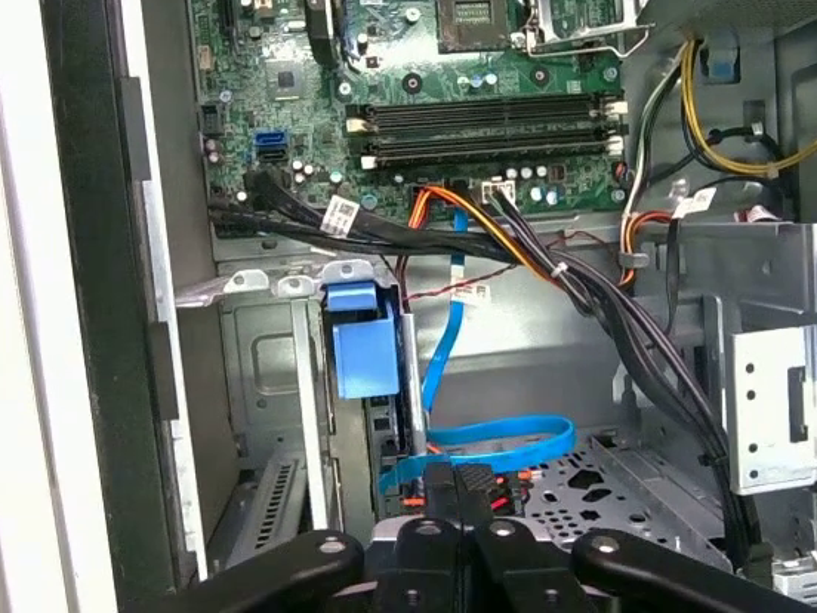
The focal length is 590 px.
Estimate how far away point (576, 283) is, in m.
0.296
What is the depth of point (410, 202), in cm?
33.8
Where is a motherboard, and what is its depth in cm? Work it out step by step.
Position in the image: (372, 68)
Edge pixels: (196, 60), (619, 60)
Size in pixels = 619 - 196 = 423 px
Real size ≈ 24.3 cm
Distance from the camera = focal length · real size / size in pixels = 590 · 24.3 / 423 = 33.9 cm
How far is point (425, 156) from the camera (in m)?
0.313
